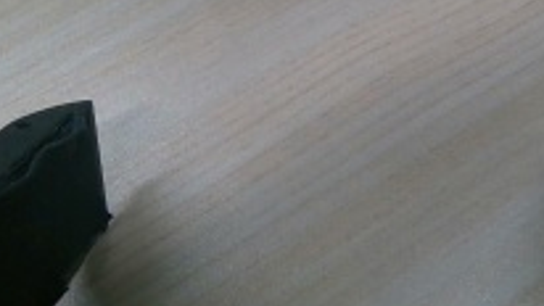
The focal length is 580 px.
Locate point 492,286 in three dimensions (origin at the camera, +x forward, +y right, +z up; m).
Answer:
(0.097, 0.038, -0.023)

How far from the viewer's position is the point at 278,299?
0.100 metres

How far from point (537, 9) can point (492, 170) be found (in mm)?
38

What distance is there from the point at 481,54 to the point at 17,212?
8.7 centimetres

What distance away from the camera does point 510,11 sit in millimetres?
114

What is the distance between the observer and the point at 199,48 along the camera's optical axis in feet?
0.389

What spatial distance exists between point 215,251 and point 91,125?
0.032 m

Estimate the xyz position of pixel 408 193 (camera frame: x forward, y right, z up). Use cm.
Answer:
(10.4, 2.5, -0.7)

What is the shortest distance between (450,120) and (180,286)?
0.058m

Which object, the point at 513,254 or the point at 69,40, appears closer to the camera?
the point at 513,254

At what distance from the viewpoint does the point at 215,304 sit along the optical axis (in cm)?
10.1

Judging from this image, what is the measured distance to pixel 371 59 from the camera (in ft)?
0.374

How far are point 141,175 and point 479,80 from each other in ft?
0.222

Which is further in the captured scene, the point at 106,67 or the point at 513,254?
the point at 106,67

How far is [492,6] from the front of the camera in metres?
0.115

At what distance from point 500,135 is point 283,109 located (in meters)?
0.042

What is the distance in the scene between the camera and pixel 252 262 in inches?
4.04

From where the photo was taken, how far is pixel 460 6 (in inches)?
4.57

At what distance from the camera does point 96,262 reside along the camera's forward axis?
0.106 m

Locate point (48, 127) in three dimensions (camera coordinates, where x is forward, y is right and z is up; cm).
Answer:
(8.1, -3.0, 0.4)
